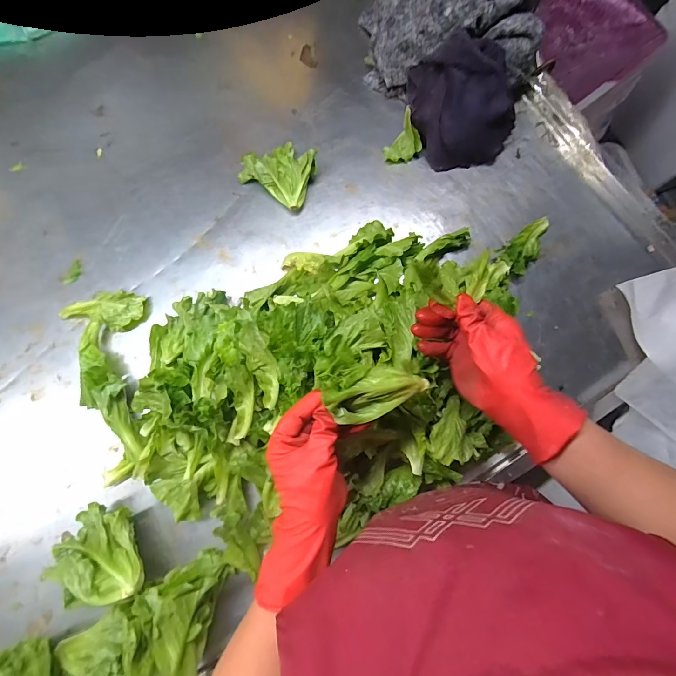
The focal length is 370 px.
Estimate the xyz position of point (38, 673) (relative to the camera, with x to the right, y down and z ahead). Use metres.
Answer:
(-0.307, 0.345, 0.382)

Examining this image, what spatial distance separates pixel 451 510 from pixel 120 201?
1.994 ft

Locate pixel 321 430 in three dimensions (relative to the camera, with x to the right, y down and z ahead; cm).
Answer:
(-1.4, 8.1, 32.5)

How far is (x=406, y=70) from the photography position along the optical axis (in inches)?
22.04

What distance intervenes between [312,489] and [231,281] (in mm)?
325

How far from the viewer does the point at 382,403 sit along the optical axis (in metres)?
0.331

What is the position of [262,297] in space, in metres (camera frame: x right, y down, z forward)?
(-0.099, -0.053, 0.488)

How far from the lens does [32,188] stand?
0.571 meters

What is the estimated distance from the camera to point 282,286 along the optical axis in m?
0.506

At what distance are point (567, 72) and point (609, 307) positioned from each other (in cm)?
90.6

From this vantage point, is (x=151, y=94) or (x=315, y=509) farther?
(x=151, y=94)

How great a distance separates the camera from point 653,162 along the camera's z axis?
3.849 ft

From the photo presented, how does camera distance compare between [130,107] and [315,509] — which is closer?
[315,509]

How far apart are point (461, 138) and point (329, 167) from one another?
0.192 meters

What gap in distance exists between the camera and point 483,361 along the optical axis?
0.328 m

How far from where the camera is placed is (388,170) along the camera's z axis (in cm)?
56.6

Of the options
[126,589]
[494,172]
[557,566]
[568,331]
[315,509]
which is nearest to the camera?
[557,566]

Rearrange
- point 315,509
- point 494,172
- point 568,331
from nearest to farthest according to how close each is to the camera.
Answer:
point 315,509 < point 568,331 < point 494,172

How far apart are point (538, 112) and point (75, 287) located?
743 mm

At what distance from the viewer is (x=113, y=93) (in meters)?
0.603

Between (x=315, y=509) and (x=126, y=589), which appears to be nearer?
(x=315, y=509)

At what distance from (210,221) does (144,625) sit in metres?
0.493

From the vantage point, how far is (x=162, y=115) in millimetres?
592
